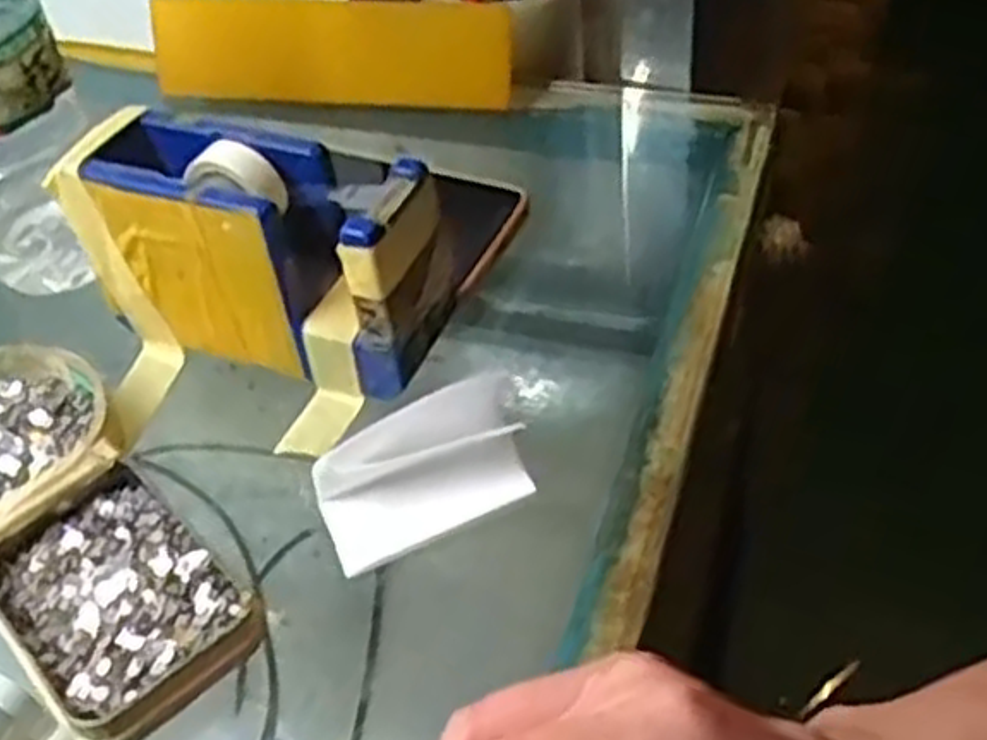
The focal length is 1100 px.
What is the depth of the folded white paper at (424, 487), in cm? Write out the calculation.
Opposite edges: (322, 519), (523, 424)
Real size ≈ 7.3 cm
Apparent size = √((523 − 322)² + (519 − 424)²) = 222 px
Depth = focal length × real size / apparent size = 1100 × 7.3 / 222 = 36.2 cm
